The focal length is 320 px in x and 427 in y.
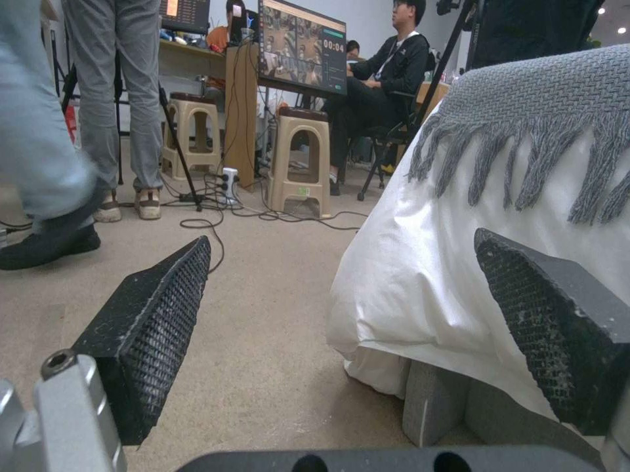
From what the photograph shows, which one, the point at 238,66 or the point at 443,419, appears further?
the point at 238,66

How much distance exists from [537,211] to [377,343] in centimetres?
26.8

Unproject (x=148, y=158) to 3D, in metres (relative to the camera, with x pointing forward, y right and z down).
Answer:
(1.296, -0.684, -0.239)

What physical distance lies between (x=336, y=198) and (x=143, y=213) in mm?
1196

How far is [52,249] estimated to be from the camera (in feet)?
3.11

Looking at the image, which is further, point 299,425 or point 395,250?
point 299,425

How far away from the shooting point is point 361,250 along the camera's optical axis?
1.813 feet

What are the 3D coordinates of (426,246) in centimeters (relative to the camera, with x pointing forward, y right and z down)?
(49.6, 17.1, 1.1)

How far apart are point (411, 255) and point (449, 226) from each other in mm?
65

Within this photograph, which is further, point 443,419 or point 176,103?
point 176,103

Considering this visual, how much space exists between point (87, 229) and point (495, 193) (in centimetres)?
114.4

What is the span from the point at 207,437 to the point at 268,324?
0.33 m

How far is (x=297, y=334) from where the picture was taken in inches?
33.85

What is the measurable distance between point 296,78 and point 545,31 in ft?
3.76

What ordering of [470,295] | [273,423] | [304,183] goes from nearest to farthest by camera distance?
1. [470,295]
2. [273,423]
3. [304,183]

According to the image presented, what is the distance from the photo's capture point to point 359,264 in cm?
54.5

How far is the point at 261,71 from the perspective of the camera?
1615mm

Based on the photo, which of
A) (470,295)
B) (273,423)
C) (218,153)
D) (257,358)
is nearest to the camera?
(470,295)

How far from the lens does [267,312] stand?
0.93 m

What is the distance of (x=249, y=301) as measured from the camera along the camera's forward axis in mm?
965

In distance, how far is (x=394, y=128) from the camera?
2.34 metres

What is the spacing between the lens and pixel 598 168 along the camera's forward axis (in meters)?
0.34

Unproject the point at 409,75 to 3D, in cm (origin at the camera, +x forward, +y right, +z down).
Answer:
(222.8, 64.6, -84.3)
